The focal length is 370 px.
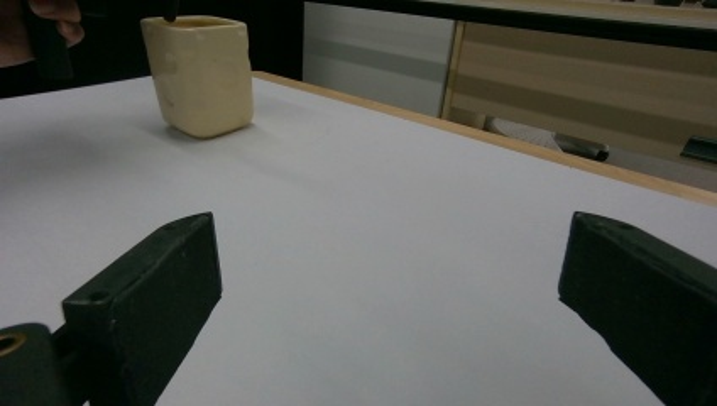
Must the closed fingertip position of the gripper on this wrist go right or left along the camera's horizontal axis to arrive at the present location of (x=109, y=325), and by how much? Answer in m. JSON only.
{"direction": "left", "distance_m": 0.047}

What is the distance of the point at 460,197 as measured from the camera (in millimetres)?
319

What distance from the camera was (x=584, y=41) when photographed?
1190 mm

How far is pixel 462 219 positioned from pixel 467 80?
4.375 feet

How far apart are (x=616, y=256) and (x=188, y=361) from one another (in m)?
0.178

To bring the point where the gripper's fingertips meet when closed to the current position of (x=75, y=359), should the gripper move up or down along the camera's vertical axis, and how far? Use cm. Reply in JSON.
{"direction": "down", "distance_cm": 1.7}

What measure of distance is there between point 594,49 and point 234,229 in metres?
1.359

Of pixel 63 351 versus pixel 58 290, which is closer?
pixel 63 351

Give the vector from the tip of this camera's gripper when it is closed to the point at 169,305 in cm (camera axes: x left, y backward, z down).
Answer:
(4.5, 4.1, 1.3)

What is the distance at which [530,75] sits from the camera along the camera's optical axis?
1.333 metres

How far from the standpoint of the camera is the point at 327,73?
71.91 inches

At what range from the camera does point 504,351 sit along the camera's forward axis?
0.615ft

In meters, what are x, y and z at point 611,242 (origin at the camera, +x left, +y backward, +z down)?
(-0.054, -0.078, 0.009)

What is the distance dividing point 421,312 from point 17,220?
0.937 feet

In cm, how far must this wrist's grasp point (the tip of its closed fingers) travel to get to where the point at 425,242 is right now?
15.5

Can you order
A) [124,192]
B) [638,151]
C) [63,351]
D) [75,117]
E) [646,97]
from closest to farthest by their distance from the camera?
1. [63,351]
2. [124,192]
3. [75,117]
4. [646,97]
5. [638,151]

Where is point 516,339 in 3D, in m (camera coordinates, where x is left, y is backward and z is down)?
(-0.084, -0.195, 0.073)

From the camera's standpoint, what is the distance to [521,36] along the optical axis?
128.9cm

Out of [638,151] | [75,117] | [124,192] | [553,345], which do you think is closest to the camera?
[553,345]

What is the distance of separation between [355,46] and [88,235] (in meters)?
1.606

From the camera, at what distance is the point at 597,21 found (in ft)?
2.953

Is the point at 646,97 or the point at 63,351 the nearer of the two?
the point at 63,351

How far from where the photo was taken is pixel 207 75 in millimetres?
359

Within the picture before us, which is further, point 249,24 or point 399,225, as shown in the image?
point 249,24

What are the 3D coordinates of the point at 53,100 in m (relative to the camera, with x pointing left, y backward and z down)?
(0.397, -0.475, -0.133)

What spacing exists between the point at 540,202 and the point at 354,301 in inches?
7.91

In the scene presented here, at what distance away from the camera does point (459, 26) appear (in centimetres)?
139.7
